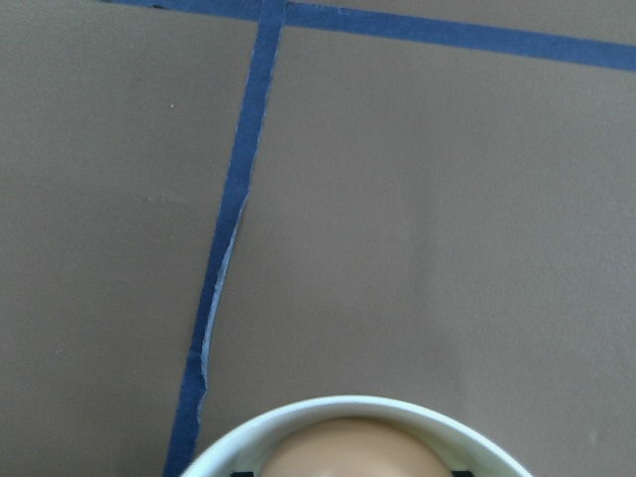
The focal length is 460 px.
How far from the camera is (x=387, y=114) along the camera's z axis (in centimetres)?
17.9

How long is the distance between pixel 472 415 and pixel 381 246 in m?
0.068

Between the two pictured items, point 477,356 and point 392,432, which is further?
point 477,356

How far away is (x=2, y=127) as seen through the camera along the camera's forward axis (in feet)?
0.628

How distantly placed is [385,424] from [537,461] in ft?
0.202

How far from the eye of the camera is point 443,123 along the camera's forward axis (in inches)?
6.95

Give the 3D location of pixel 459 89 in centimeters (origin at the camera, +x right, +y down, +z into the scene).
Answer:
(5.4, -5.8, 17.7)

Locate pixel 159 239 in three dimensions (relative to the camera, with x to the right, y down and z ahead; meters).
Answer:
(-0.062, 0.000, 0.181)

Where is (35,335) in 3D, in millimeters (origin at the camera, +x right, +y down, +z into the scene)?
(-111, 37, 181)

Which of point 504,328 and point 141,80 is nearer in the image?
point 504,328

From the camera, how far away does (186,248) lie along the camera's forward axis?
0.589 feet

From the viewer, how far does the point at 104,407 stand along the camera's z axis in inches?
6.91

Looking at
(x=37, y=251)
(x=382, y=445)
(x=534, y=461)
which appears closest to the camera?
(x=382, y=445)

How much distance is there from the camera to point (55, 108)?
0.625ft

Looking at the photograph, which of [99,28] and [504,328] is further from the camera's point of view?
[99,28]

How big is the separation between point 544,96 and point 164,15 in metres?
0.155

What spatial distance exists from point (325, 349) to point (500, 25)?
5.56 inches

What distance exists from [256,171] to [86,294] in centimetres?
8.2

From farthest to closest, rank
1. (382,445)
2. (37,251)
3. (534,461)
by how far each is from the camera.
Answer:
(37,251)
(534,461)
(382,445)

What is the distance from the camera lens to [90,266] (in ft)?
0.597

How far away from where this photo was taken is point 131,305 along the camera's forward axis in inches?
7.05

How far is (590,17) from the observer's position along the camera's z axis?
0.577 ft

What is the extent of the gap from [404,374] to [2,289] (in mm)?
161
